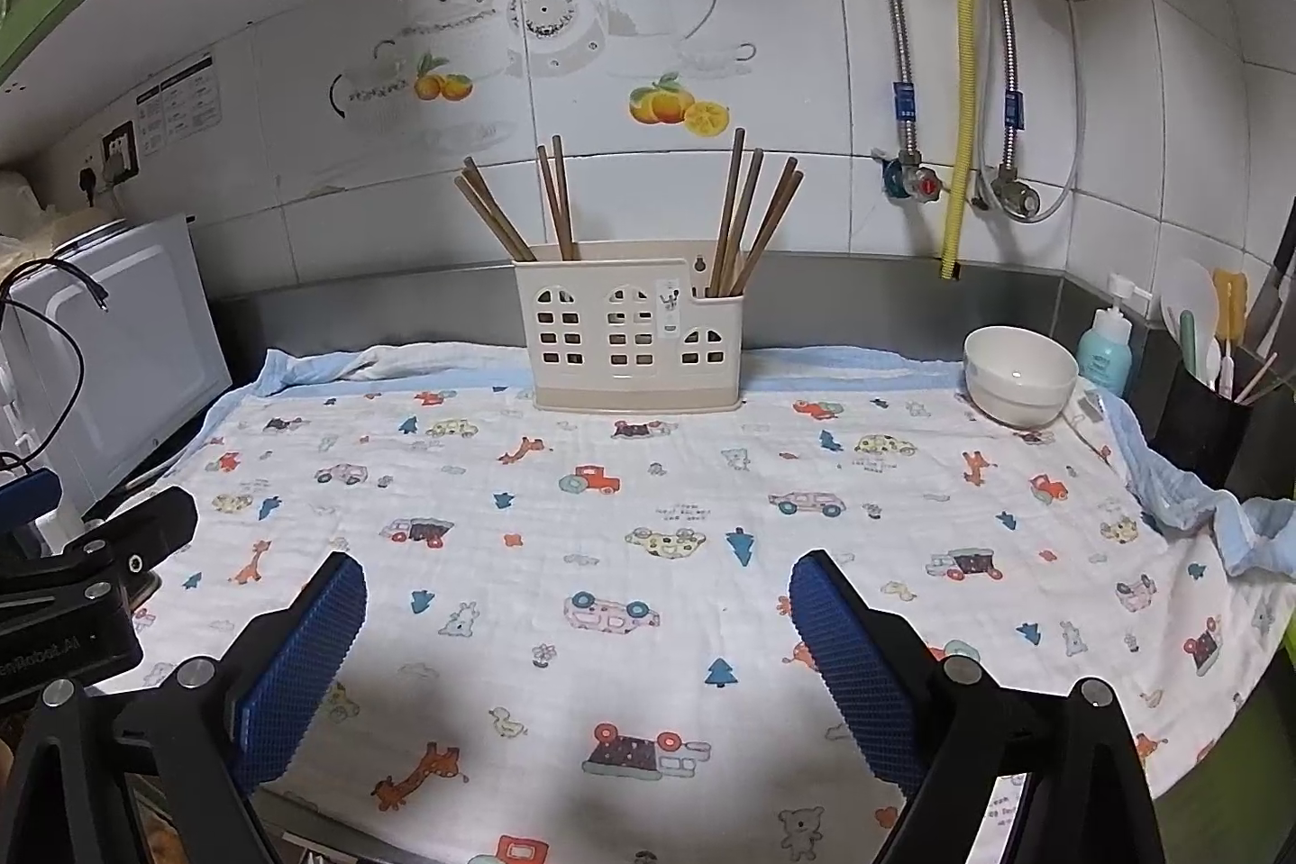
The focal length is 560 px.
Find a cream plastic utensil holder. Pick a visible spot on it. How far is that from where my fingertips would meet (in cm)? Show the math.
Where the fingertips would meet: pixel (578, 558), depth ~ 12.9 cm
Cream plastic utensil holder: pixel (622, 335), depth ~ 47.2 cm
Ahead = object depth - fingertip depth = 47.2 - 12.9 = 34.3 cm
Right of the fingertips ~ 4.0 cm
Down from the fingertips ~ -9.6 cm
Straight-line distance = sqrt(ahead**2 + right**2 + down**2) = sqrt(34.3**2 + 4.0**2 + (-9.6)**2) = 35.8 cm
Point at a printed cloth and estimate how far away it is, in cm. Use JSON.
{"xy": [577, 693], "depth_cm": 26.0}
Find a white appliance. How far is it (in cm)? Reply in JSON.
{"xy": [157, 368], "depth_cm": 50.5}
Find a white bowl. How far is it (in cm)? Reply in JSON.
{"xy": [1008, 356], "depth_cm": 44.4}
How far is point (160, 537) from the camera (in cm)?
12.9
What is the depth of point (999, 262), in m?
0.503
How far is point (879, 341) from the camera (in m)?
0.558
